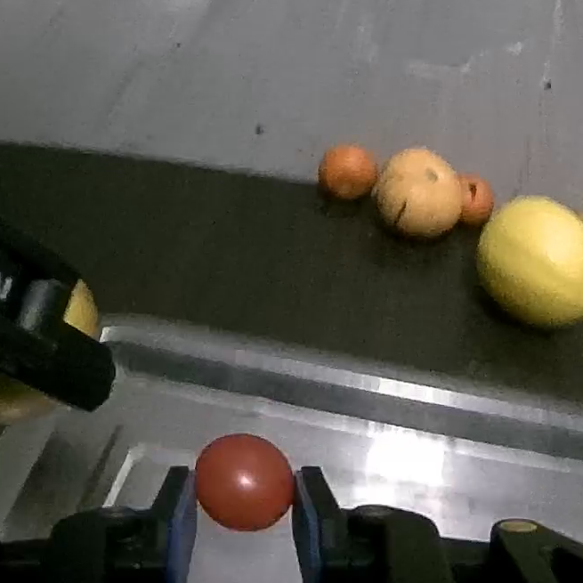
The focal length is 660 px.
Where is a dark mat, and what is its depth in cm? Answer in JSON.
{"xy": [238, 260], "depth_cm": 32.1}
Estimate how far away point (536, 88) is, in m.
0.312
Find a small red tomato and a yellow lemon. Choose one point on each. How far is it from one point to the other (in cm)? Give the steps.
Small red tomato: at (242, 481), depth ≈ 14.6 cm
Yellow lemon: at (541, 260), depth ≈ 26.3 cm
Gap across the image ≈ 14.0 cm
Depth gap = 26.3 - 14.6 = 11.7 cm
Distance = sqrt(gap across the image^2 + depth gap^2) = sqrt(14.0^2 + 11.7^2) = 18.2 cm
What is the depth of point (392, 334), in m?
0.285
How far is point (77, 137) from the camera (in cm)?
41.3
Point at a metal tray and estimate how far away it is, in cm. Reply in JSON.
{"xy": [416, 397], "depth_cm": 23.6}
